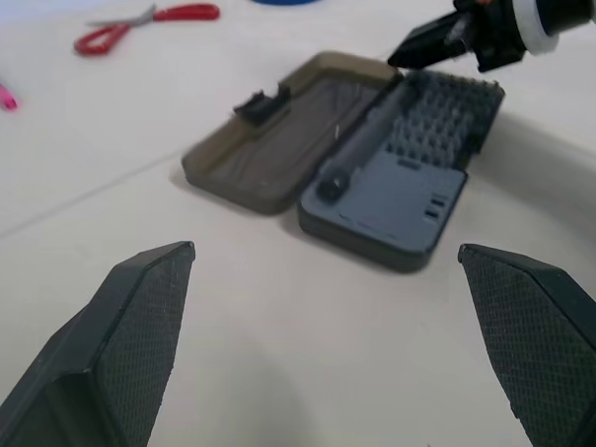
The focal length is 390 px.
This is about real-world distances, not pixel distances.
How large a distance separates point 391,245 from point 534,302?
0.123 m

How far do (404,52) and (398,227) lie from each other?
173 millimetres

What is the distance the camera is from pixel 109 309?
0.065 meters

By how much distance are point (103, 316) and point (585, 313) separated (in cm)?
8.0

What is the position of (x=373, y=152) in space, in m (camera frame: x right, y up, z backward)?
(0.047, 0.045, -0.249)

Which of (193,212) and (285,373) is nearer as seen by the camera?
(285,373)

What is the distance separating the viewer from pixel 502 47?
0.261m

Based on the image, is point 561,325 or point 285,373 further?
point 285,373

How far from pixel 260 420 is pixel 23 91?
0.386 meters

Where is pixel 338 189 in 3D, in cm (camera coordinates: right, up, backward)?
(2.3, 1.9, -22.1)

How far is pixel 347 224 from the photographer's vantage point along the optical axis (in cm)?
20.6

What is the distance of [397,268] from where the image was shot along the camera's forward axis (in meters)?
0.203

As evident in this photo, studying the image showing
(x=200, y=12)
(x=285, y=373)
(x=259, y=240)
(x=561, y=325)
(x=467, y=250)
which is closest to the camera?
(x=561, y=325)

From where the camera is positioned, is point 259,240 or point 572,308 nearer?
point 572,308

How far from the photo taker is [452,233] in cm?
22.1

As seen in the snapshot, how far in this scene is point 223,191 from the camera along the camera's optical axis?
24.5cm

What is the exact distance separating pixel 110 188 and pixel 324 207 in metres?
0.147

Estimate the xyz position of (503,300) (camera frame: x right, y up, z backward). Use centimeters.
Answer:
(4.4, -1.6, -8.3)

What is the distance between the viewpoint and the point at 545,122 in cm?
29.8

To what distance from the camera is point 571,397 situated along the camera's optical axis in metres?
0.063

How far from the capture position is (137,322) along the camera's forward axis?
0.068m

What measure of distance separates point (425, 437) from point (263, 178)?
0.555 feet

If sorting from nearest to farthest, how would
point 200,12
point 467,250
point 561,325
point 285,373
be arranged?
point 561,325 < point 467,250 < point 285,373 < point 200,12
